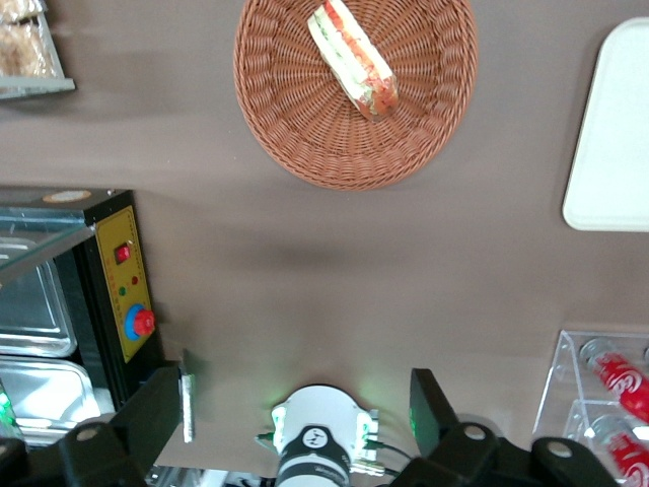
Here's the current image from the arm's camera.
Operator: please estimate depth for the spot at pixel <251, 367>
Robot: 73.7 cm
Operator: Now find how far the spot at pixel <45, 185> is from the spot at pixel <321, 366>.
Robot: 55.6 cm
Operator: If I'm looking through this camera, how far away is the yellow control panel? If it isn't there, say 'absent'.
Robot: 61.3 cm
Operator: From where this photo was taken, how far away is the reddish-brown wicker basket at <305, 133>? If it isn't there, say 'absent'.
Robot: 54.9 cm
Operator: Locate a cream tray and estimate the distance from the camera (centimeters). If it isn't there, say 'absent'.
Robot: <614, 133>, 51.7 cm
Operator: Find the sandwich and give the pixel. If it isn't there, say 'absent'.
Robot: <354, 56>
